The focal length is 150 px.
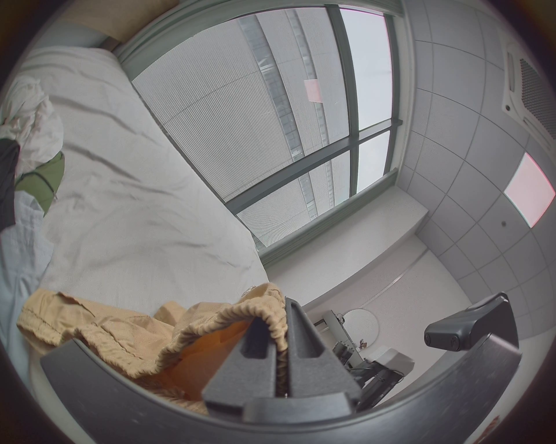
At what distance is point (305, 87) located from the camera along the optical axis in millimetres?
1016

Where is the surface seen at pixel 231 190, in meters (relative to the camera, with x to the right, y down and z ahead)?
(-0.458, -0.313, 1.447)

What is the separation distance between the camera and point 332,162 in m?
1.642

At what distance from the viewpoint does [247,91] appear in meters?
0.903

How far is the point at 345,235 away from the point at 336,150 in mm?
1247

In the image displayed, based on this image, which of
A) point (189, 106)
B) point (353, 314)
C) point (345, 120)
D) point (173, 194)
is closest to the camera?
point (173, 194)

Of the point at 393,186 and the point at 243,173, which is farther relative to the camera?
the point at 393,186

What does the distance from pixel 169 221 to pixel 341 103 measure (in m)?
1.776

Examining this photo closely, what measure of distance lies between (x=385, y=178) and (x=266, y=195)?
198.9 cm

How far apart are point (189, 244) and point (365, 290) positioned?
2.730 metres

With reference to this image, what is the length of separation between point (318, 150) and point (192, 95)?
4.289ft

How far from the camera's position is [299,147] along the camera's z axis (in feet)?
4.688

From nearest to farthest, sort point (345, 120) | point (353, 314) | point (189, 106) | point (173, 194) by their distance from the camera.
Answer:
1. point (173, 194)
2. point (189, 106)
3. point (345, 120)
4. point (353, 314)

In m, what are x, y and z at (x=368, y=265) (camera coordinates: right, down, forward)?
(1.275, 0.606, 1.863)

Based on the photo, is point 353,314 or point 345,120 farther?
point 353,314

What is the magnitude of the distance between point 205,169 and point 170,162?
0.518 m

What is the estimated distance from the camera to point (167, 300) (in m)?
0.294

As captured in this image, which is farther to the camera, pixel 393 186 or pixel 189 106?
pixel 393 186

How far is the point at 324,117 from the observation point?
4.185ft

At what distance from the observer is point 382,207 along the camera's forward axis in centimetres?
214.8

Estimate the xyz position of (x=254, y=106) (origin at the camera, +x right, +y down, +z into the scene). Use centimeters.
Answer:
(-17.9, -92.4, 100.8)

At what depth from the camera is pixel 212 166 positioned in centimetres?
119.8

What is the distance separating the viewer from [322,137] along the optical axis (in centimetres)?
144.0
